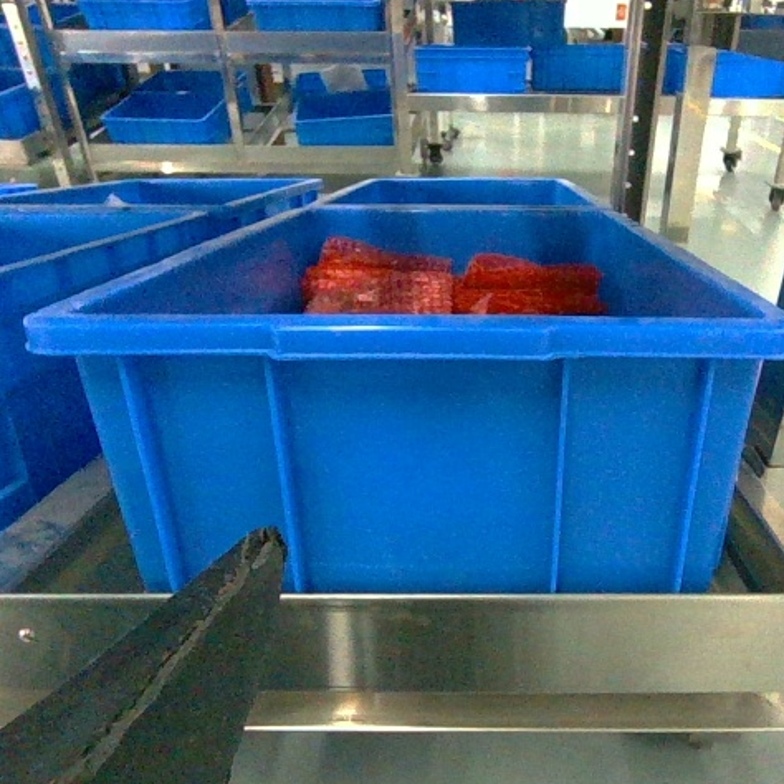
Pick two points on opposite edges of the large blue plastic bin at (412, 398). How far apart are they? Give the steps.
True span: about 31.0 cm
Opposite edges: (90, 398), (751, 398)
Apparent span = 751 - 90 = 661 px
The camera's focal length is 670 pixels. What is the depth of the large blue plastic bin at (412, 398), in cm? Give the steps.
Distance from the camera = focal length * true span / apparent span = 670 * 31.0 / 661 = 31.4 cm
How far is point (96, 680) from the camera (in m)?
0.070
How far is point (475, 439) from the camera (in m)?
0.311
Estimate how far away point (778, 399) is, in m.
0.445
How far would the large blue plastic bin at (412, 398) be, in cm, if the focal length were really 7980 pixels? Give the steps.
Distance from the camera = focal length * true span / apparent span = 7980 * 31.0 / 661 = 374.3 cm
